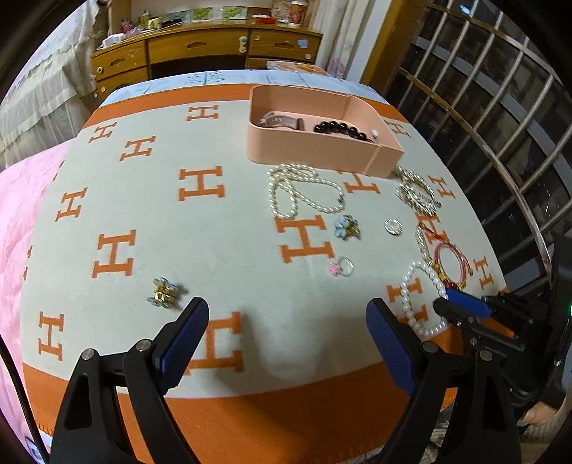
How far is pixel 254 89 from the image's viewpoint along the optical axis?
0.231 meters

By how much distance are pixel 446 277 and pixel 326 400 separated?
0.179 metres

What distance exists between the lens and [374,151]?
0.214 m

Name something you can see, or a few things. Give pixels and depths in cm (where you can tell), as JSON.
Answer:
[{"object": "pink stone", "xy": [342, 266], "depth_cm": 18.3}, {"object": "flower brooch", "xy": [345, 225], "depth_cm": 19.4}, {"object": "blanket", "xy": [222, 257], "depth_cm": 16.9}, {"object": "pink box", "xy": [321, 150], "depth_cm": 21.3}, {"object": "small gold-and-pale trinket", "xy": [164, 292], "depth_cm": 13.7}, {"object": "dark bead bracelet", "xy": [341, 129]}]

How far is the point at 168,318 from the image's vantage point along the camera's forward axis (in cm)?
13.9

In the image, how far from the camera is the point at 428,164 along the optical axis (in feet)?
0.993

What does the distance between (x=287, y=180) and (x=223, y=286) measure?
123 mm

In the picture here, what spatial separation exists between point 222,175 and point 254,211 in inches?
2.18

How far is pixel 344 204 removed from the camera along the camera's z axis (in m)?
0.217

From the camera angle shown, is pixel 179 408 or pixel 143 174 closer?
pixel 179 408

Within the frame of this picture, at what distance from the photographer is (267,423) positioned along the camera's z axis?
11.5 cm

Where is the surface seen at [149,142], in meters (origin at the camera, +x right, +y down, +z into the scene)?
(-0.171, -0.126, 0.220)

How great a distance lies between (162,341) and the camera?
7.2 centimetres

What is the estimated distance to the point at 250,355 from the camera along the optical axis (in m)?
0.138

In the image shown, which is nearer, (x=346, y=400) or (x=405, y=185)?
(x=346, y=400)

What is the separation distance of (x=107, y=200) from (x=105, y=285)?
96 millimetres

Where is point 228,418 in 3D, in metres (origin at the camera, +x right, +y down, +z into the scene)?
(-0.038, 0.123, 0.112)
